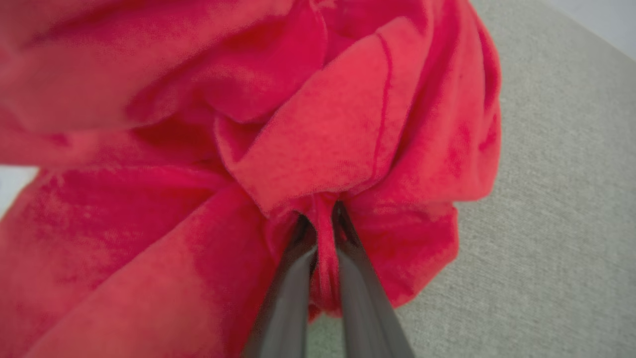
Operator: Give the depth of point (524, 151) relative to the camera.
[A] 19 cm
[B] 5 cm
[C] 10 cm
[D] 3 cm
Robot: [C] 10 cm
Operator: Work out how far point (555, 269) is from the camera's viewpoint.
[A] 72 cm
[B] 36 cm
[C] 9 cm
[D] 17 cm
Robot: [C] 9 cm
Operator: So how far is point (583, 188) from point (510, 307)?
[A] 6 cm
[B] 18 cm
[C] 9 cm
[D] 12 cm
Robot: [A] 6 cm
Operator: How distant is point (585, 237) from point (511, 166)? Roughly is fine.
Robot: 4 cm
Operator: Check whether the distance from the camera to point (583, 188) is below 6 cm.
[A] No
[B] Yes
Robot: [A] No
Operator: how far away is point (511, 166) from the camera in this shot
[A] 6 cm
[B] 10 cm
Robot: [B] 10 cm
Operator: Depth estimate for point (569, 233), please.
[A] 14 cm
[B] 22 cm
[C] 6 cm
[D] 9 cm
Robot: [D] 9 cm
